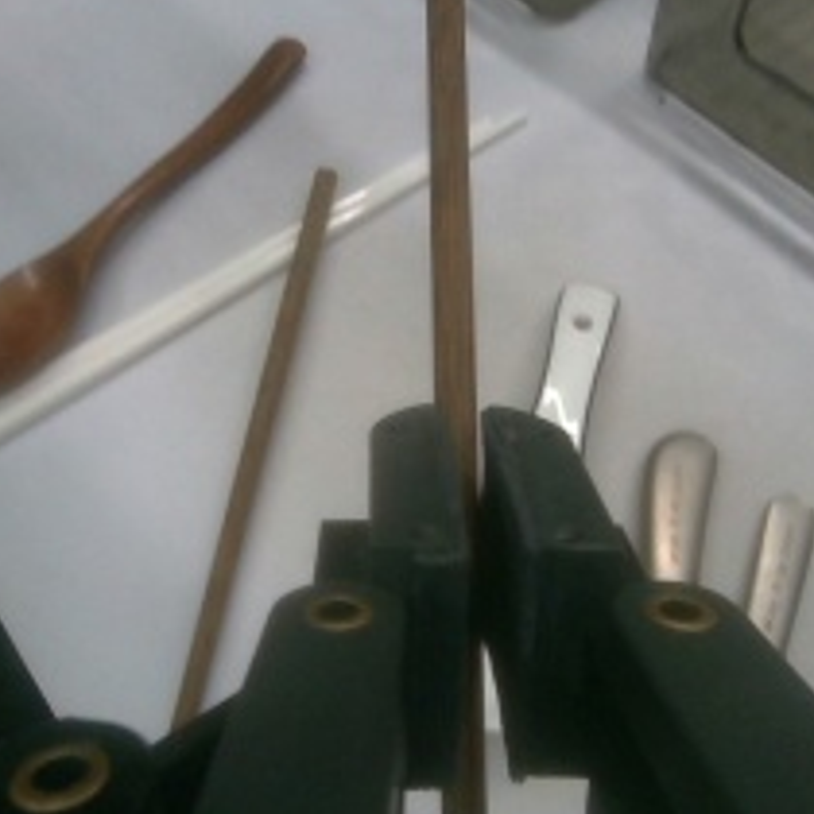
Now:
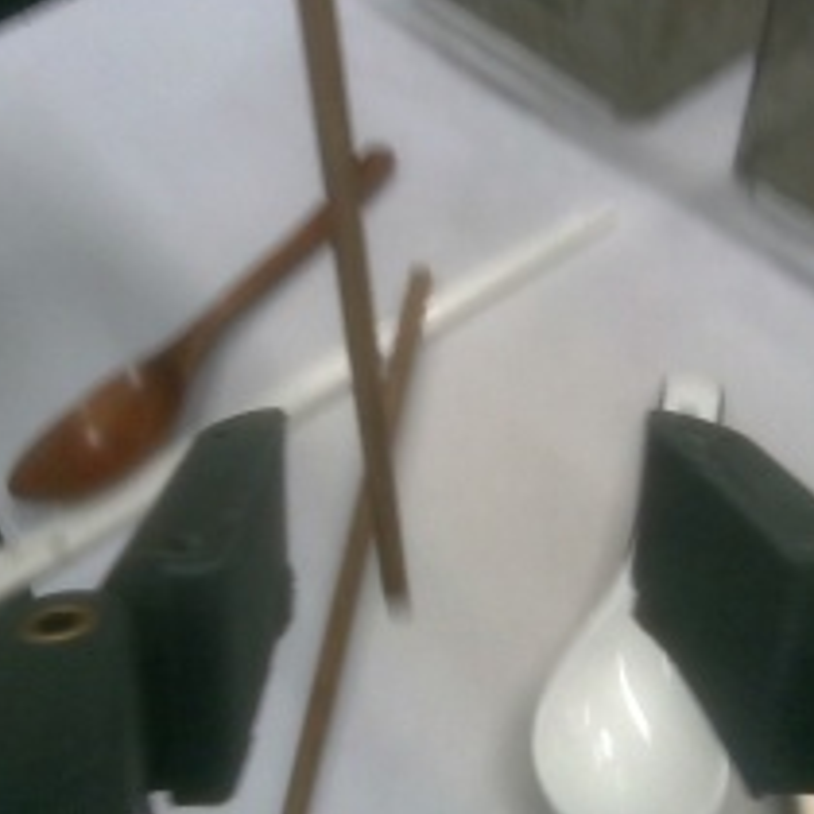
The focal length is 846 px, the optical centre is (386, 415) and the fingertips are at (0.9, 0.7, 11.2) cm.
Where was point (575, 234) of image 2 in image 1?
[485, 136]
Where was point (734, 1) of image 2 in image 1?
out of view
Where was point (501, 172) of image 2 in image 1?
[415, 69]
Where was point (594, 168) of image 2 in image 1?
[509, 69]
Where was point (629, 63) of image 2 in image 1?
out of view
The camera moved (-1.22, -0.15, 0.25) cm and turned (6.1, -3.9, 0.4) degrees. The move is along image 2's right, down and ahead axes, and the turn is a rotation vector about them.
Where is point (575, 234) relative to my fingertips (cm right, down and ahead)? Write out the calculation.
Same point in image 1: (485, 136)
Lens distortion: small
With the camera's turn undone = (485, 136) rotated by (-6.1, 3.9, -0.4) degrees = (539, 230)
Disparity in x = 539 - 575 = -36 px
Pixels from centre = 539 - 386 = 153 px
Depth = (focal length * move right - pixels from centre * move ahead) / disparity = (846 * (-1.22) - 153 * 0.25) / (-36) = (-1032.12 - 38.25) / (-36) = -1070.37 / (-36) = 29.7 cm
Right of the camera = (x - centre x) * depth / focal length = (575 - 386) * 29.7 / 846 = 6.6 cm
Down from the camera = (y - centre y) * depth / focal length = (234 - 415) * 29.7 / 846 = -6.4 cm
Offset = (right, down, depth) - fingertips = (6.6, -6.4, 29.7) - (0.9, 0.7, 11.2) = (5.7, -7.1, 18.5) cm
Between the fingers? no
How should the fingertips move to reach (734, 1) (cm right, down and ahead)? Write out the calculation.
Same point in image 1: out of view, so can't triangulate
Depth by eye ~ 29.3 cm
Right of the camera ~ 12.2 cm
Down from the camera ~ -14.5 cm
Offset = (right, down, depth) - fingertips = (12.2, -14.5, 29.3) - (0.9, 0.7, 11.2) = (11.3, -15.2, 18.1) cm
Between the fingers? no
